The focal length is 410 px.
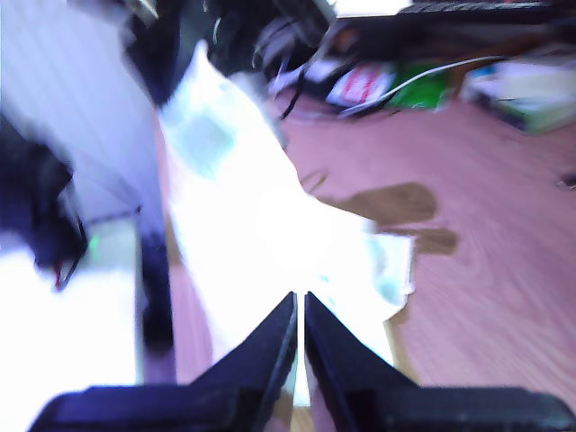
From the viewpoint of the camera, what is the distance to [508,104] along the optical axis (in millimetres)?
537

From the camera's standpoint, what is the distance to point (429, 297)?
35.7 centimetres

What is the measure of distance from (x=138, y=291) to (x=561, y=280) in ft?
1.382

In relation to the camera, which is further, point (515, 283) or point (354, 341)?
point (515, 283)

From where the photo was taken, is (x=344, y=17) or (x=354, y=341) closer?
(x=354, y=341)

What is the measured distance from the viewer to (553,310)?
12.64 inches

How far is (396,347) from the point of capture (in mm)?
325

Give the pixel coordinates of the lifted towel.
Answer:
(253,234)

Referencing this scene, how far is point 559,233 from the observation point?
0.382 metres

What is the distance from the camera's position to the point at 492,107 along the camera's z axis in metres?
0.573

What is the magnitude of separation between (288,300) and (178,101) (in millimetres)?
143

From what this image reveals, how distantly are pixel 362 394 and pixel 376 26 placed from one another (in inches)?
27.65

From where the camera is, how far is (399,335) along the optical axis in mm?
333

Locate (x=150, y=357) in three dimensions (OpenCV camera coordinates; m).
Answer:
(-0.140, 0.137, 0.401)

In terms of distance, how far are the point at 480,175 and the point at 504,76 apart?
16.0cm

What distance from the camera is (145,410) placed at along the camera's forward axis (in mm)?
53

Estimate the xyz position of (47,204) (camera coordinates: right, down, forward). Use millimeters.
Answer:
(-258, -14, 428)

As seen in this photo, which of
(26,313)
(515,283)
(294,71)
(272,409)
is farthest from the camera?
(294,71)
